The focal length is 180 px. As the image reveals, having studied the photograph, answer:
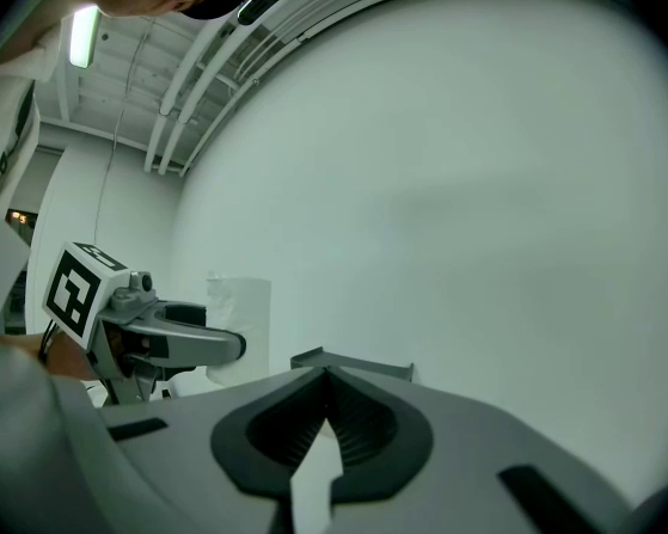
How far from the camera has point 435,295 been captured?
9.39 inches

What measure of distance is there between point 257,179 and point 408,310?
0.60 m

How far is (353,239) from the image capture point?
0.33 m

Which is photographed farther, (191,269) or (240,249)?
(191,269)

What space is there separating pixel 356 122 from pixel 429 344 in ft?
1.57

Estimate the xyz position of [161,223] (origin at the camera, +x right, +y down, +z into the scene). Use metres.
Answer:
(-1.809, -0.488, 1.447)

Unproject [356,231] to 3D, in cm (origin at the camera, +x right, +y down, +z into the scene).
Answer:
(4.1, -6.5, 32.4)

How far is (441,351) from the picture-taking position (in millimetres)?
220

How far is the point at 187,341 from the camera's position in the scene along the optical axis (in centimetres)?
10.5

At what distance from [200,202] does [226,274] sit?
75.1 cm

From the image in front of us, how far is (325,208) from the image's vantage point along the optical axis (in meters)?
0.37

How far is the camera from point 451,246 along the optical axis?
23.6 centimetres

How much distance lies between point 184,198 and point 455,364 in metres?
2.11

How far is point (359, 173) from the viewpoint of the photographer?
13.34 inches

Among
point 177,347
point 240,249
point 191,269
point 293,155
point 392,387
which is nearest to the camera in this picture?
point 392,387

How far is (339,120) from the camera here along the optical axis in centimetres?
39.4

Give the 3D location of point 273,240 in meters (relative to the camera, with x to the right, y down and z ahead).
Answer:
(-0.158, -0.070, 0.453)

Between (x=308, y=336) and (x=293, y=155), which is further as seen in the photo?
(x=293, y=155)

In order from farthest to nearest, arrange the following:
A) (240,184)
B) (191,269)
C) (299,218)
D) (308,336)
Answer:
(191,269) → (240,184) → (299,218) → (308,336)

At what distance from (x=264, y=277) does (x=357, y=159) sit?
1.168ft

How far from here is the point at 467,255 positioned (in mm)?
222

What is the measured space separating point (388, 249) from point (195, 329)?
273 millimetres

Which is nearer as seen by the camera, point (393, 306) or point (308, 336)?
point (393, 306)
